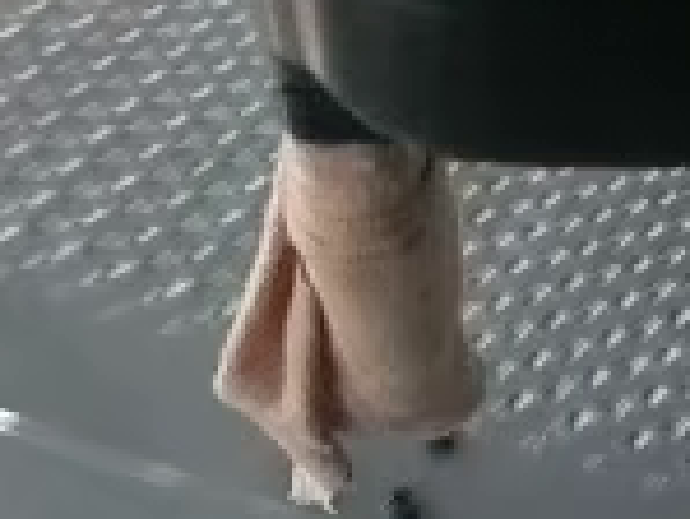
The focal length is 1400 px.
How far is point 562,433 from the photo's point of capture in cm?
43.3

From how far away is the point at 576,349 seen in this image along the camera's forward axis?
461 millimetres

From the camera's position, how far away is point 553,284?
0.482m

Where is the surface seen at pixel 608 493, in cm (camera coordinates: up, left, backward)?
(-7.1, -7.9, -41.6)

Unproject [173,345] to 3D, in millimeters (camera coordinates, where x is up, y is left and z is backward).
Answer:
(-27, 53, -457)

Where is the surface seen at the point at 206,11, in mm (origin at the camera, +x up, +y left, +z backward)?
(101, 55, -596)

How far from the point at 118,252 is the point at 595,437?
6.75 inches

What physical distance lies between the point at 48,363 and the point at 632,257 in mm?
199

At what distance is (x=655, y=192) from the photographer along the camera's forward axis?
20.51 inches

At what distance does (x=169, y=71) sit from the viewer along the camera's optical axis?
0.564 metres

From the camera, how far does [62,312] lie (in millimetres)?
466

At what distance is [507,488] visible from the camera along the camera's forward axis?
41.7 cm

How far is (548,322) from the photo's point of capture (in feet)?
1.544

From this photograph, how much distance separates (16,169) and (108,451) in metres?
0.135

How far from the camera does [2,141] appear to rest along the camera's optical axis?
52.9 cm
